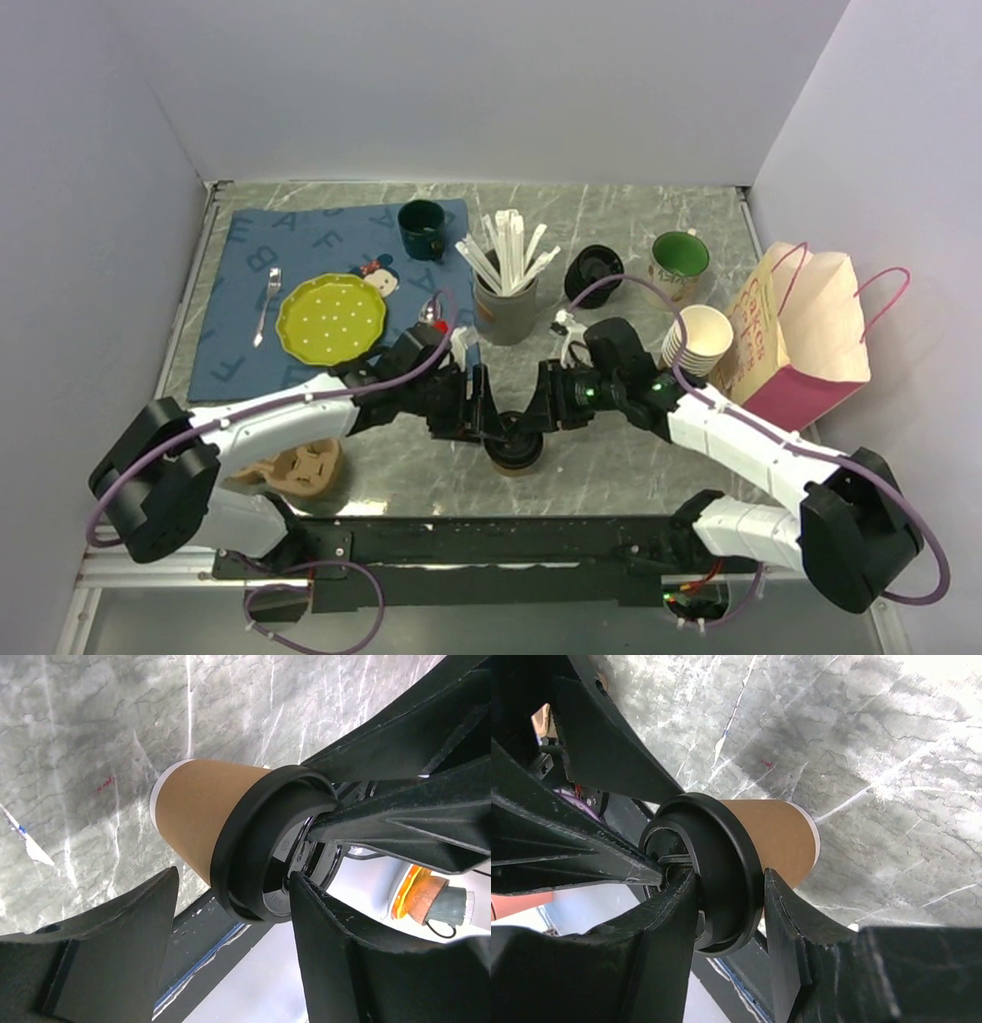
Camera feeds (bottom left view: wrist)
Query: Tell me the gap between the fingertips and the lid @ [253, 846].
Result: 1.1 in
